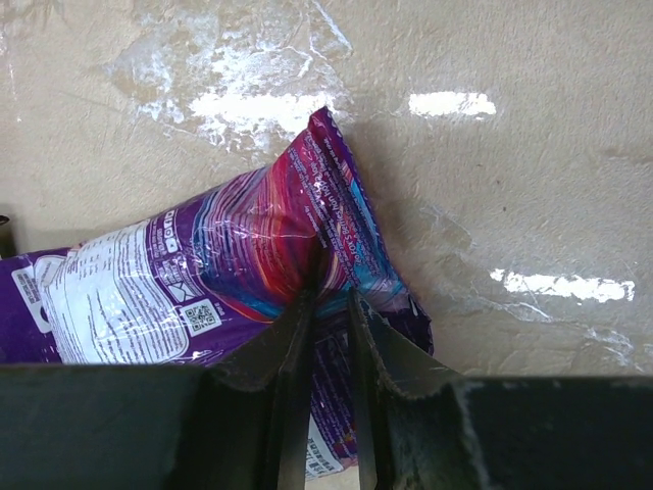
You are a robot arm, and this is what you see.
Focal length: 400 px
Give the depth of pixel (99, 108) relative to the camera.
16.5 centimeters
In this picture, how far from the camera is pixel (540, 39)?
12.2 centimeters
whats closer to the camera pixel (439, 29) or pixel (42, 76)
Pixel (439, 29)
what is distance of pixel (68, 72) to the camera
16.5 centimeters
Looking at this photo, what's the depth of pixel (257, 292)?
13.4 centimeters
